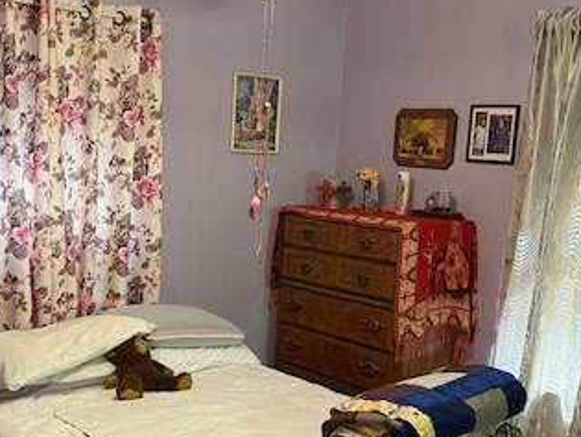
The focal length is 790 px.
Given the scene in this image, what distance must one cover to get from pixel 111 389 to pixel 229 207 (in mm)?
1403

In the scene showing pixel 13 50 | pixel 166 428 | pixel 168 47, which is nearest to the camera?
pixel 166 428

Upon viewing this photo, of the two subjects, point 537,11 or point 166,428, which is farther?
point 537,11

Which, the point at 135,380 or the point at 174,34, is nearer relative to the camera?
the point at 135,380

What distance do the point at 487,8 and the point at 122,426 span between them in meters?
2.54

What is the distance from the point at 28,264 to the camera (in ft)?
10.9

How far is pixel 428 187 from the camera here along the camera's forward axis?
4058 millimetres

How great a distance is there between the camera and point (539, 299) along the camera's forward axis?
3.45 metres

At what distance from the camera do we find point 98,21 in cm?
350

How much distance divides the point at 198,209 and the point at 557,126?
5.67 ft

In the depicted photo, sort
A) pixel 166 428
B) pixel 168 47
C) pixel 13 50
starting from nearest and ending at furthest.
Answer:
1. pixel 166 428
2. pixel 13 50
3. pixel 168 47

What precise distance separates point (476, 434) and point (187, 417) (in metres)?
1.00

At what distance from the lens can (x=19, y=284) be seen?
3.32 meters

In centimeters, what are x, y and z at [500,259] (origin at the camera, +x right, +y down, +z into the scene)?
(98, 20, 375)

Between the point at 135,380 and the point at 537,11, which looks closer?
the point at 135,380

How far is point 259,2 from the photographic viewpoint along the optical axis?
4.13 m

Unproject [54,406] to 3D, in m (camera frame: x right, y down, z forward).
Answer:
(-0.86, 0.68, 2.78)

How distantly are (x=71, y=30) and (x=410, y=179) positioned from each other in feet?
5.91

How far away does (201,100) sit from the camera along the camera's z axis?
397 centimetres

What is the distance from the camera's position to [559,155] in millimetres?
3412

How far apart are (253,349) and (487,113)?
1746mm

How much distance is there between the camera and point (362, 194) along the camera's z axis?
4337 mm

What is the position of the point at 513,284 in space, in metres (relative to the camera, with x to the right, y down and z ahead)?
(1.00, 0.30, 3.58)
